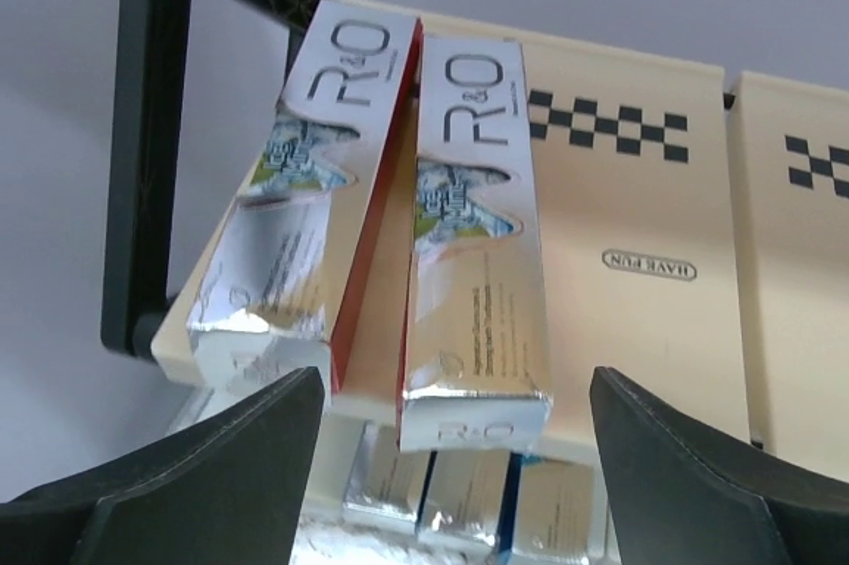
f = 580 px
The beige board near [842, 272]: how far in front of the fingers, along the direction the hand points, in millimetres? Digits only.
102

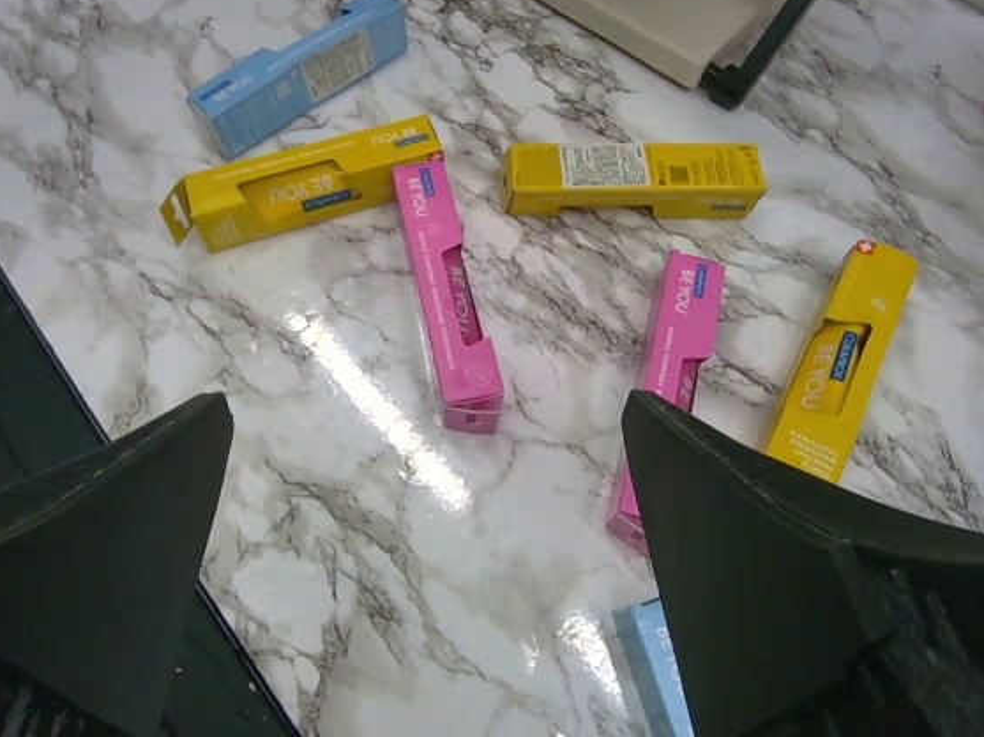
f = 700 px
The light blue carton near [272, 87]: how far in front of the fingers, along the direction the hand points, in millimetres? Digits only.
334

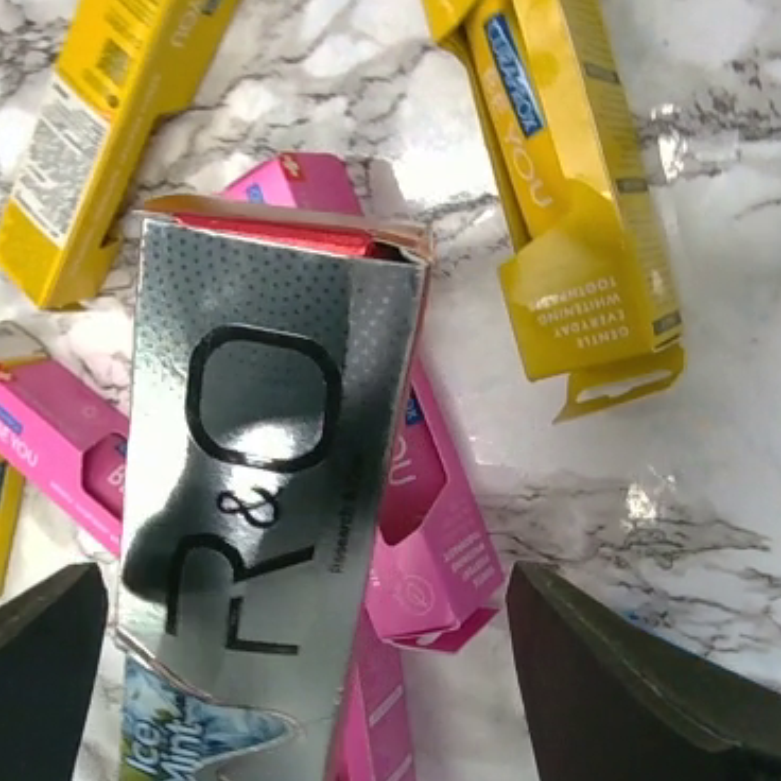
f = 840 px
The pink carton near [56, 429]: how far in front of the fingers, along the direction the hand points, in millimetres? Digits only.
156

